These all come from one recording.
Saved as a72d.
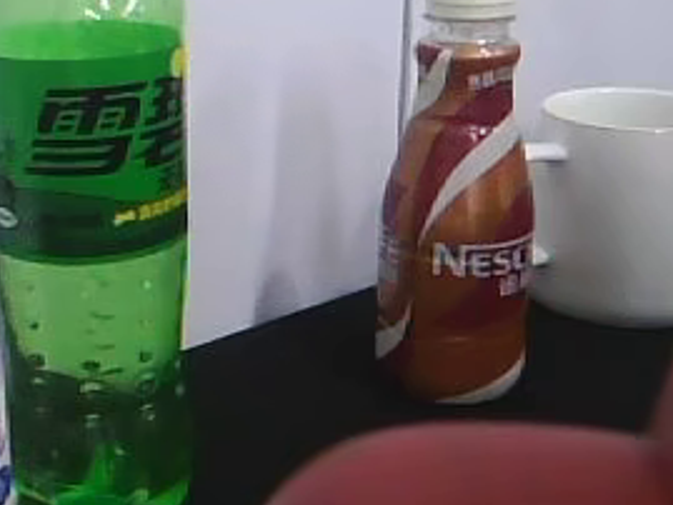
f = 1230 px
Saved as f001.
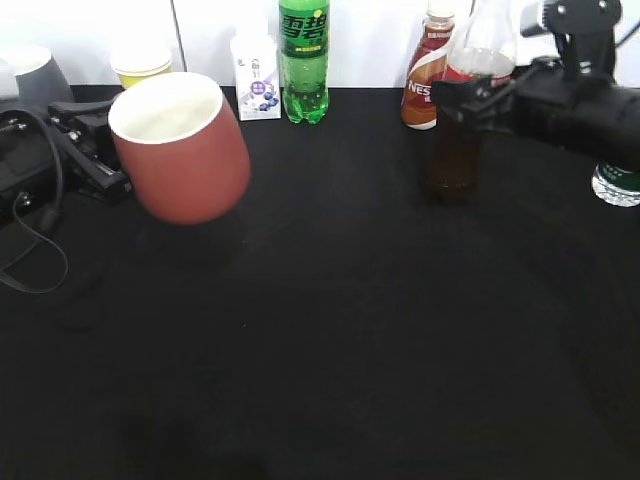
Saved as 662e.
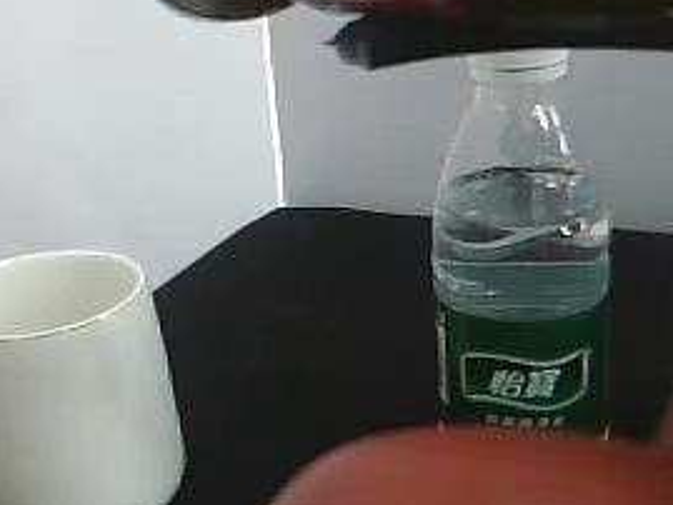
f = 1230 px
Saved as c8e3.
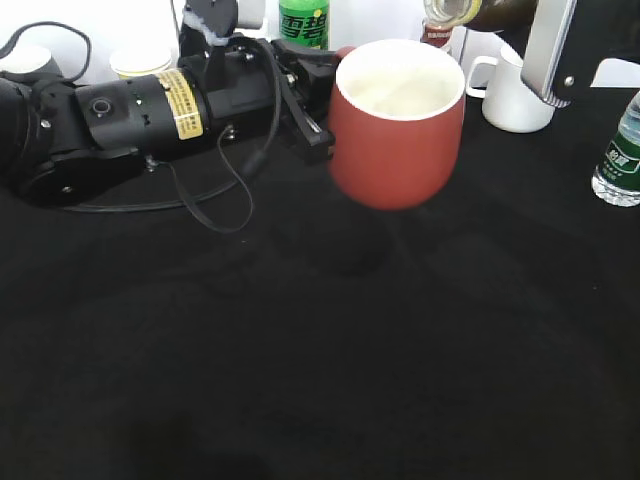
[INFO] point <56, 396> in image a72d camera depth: 36 cm
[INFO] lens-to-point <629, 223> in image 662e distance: 70 cm
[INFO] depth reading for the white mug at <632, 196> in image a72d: 53 cm
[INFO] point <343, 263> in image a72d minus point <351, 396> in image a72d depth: 10 cm
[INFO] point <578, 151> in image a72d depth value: 54 cm
